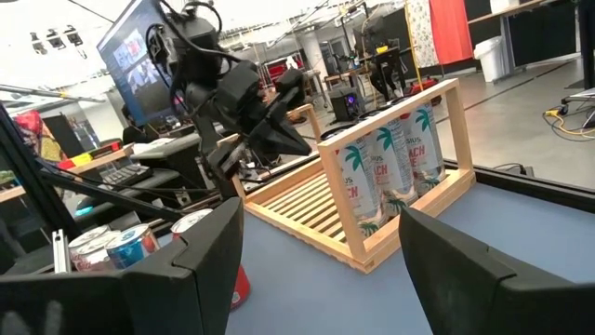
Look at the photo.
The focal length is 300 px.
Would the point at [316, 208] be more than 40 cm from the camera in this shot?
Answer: Yes
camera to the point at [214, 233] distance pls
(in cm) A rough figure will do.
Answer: 7
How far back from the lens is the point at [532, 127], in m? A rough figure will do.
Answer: 2.85
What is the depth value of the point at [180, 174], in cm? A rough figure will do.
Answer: 115
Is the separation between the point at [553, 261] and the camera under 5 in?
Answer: No
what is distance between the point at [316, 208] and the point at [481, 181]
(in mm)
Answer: 277
